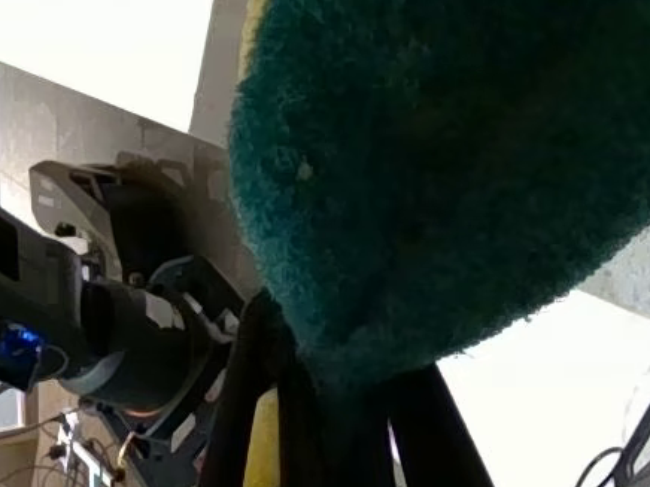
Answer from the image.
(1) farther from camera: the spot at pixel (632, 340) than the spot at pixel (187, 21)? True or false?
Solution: true
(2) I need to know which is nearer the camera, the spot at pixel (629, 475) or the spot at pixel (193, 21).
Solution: the spot at pixel (193, 21)
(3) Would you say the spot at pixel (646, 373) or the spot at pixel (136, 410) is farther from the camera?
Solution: the spot at pixel (646, 373)
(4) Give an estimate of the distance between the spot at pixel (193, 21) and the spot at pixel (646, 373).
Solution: about 79 centimetres
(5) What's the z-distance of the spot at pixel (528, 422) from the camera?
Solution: about 132 centimetres
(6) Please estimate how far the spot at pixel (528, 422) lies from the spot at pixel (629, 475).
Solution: about 20 centimetres
